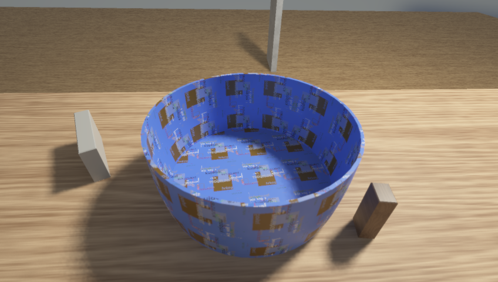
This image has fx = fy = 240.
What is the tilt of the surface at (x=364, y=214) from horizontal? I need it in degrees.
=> 90
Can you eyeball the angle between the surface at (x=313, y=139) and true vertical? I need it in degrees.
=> 8
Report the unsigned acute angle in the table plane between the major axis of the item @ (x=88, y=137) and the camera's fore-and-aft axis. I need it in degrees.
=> 33
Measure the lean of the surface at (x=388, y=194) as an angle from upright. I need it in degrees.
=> 90
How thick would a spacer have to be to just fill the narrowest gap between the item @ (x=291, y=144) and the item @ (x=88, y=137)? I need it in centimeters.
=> 6.3
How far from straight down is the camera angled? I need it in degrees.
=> 50
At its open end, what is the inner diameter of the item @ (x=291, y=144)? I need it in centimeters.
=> 20.1
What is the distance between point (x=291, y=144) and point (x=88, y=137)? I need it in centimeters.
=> 24.7
